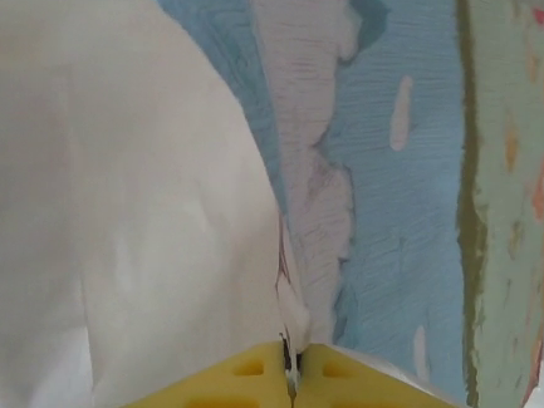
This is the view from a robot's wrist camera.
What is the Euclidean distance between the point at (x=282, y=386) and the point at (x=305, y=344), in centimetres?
~1.3 centimetres
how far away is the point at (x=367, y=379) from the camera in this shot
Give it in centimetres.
~7.6 centimetres
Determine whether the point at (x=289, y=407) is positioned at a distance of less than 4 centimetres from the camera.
no
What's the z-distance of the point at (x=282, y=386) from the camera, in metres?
~0.074 metres
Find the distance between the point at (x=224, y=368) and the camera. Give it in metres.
~0.081 metres
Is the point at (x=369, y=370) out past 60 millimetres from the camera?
yes
